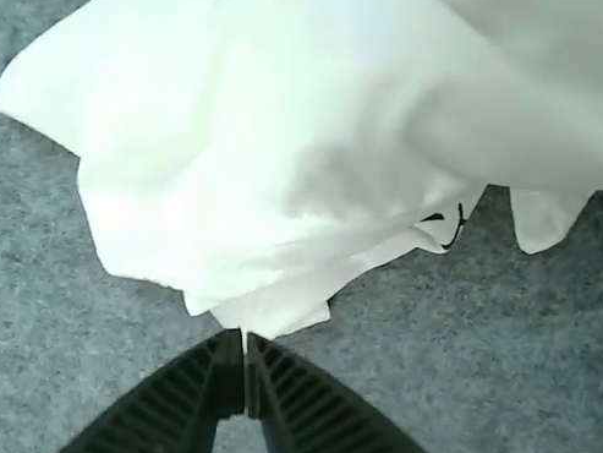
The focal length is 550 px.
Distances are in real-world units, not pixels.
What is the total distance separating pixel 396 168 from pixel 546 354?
11.2 centimetres

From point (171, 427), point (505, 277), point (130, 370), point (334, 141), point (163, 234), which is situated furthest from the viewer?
point (130, 370)

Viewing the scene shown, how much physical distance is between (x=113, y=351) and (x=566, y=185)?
18.7cm

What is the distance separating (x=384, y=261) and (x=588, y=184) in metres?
0.074

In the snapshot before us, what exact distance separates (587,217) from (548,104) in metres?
0.068

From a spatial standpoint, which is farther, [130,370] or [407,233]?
[130,370]

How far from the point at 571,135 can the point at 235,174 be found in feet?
0.329

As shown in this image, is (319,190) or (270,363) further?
(319,190)

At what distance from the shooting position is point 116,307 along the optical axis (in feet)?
0.762

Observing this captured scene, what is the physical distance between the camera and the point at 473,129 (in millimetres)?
158

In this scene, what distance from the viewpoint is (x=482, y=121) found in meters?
0.157

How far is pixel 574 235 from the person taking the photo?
211mm

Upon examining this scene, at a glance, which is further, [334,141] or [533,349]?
[533,349]

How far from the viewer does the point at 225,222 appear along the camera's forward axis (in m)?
0.183

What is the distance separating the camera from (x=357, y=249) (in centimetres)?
18.7

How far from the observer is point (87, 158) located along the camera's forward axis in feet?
0.648

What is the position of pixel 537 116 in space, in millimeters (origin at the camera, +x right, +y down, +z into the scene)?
(66, -30, 160)

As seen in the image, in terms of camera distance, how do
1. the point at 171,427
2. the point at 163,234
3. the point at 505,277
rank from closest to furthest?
the point at 171,427 < the point at 163,234 < the point at 505,277

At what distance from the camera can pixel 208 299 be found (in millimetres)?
192

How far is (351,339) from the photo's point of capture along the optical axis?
8.90 inches

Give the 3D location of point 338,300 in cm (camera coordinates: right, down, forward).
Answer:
(1.5, 3.0, 22.3)

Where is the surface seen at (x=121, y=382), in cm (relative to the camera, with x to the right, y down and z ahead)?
(-8.0, 6.9, 23.9)

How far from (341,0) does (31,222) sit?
0.155 m
